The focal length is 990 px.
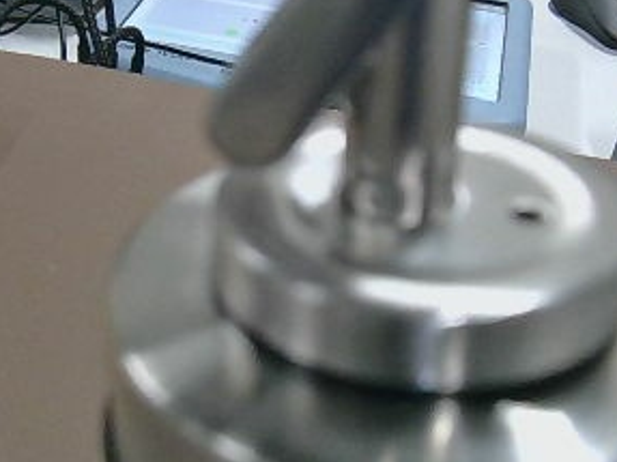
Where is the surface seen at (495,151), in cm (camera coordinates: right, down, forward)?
(3.2, -1.4, 17.4)

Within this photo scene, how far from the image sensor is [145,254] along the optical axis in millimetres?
181

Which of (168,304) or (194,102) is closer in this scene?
(168,304)

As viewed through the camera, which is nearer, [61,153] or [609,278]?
[609,278]

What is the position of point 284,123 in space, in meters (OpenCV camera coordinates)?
(-0.003, -0.014, 0.133)

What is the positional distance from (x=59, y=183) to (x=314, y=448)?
281mm

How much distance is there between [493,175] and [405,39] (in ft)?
0.131

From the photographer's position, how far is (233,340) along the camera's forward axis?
0.156 meters

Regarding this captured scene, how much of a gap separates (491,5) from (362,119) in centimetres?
65.8

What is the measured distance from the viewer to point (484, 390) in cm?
14.4

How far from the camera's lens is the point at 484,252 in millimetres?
149

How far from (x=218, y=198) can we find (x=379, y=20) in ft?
0.174

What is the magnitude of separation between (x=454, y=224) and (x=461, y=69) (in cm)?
2.5

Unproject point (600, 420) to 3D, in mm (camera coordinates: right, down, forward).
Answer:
(43, 28, 147)

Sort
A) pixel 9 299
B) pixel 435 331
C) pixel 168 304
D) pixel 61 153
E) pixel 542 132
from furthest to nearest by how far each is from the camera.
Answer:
pixel 542 132 → pixel 61 153 → pixel 9 299 → pixel 168 304 → pixel 435 331

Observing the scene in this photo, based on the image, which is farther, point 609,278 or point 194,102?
point 194,102

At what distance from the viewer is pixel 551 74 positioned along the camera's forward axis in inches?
30.07

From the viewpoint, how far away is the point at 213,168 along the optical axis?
0.419m

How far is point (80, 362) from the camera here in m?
0.320

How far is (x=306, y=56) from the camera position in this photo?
12.9 centimetres

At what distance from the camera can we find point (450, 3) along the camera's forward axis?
13.3 centimetres

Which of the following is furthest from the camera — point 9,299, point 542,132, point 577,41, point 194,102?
point 577,41
